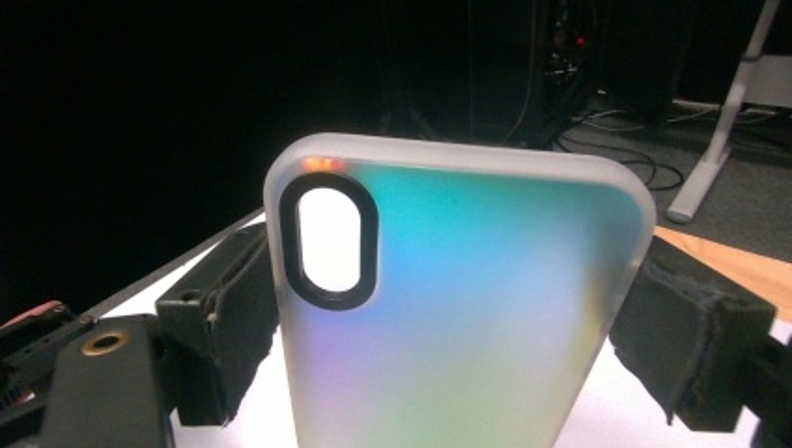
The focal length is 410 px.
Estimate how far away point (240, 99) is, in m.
1.100
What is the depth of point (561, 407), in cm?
9.3
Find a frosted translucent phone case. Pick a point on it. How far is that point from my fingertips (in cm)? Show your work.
Where the fingertips would meet: pixel (427, 247), depth ≈ 11.2 cm
Frosted translucent phone case: pixel (449, 364), depth ≈ 8.9 cm
Ahead = object depth − fingertip depth = 8.9 − 11.2 = -2.3 cm
Right of the fingertips ≈ 0.3 cm
Down from the fingertips ≈ 2.4 cm
Distance = √(ahead² + right² + down²) = √((-2.3)² + 0.3² + 2.4²) = 3.3 cm
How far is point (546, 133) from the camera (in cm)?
165.5
